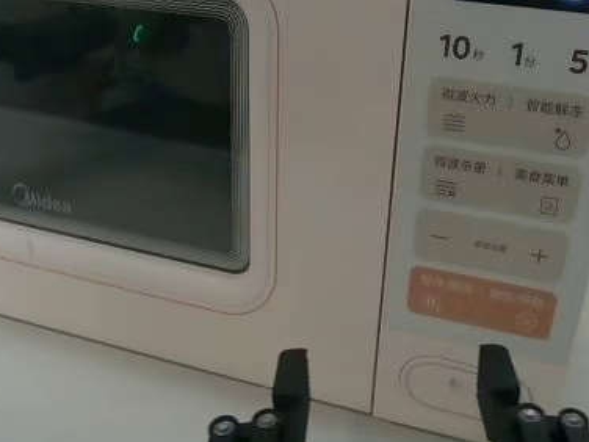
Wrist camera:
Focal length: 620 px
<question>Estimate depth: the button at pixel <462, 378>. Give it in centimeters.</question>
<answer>27 centimeters.</answer>
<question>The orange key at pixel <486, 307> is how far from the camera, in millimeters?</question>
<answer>251 millimeters.</answer>
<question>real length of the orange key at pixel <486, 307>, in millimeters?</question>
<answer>59 millimeters.</answer>
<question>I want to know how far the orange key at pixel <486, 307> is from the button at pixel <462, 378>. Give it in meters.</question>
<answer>0.04 meters.</answer>
